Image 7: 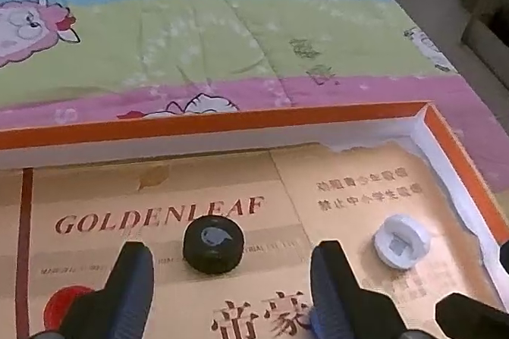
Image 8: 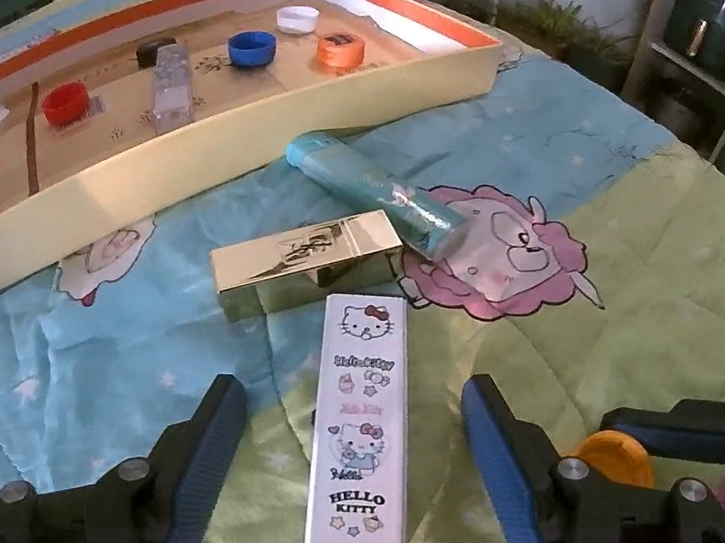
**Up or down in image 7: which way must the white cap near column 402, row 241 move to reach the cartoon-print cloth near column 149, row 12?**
Up.

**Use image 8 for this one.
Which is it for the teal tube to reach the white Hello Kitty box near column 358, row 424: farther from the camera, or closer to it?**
Closer.

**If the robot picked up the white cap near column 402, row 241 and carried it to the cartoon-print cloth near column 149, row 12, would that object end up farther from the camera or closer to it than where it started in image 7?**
Farther.

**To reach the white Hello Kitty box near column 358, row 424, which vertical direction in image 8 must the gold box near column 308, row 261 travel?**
Down.

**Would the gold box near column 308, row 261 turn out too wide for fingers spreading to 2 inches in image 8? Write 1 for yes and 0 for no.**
0

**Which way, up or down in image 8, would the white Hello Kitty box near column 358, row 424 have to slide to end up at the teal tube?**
Up.

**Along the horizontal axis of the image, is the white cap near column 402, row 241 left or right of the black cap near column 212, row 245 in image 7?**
Right.

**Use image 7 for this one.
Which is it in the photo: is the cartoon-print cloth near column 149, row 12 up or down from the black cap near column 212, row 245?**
Up.

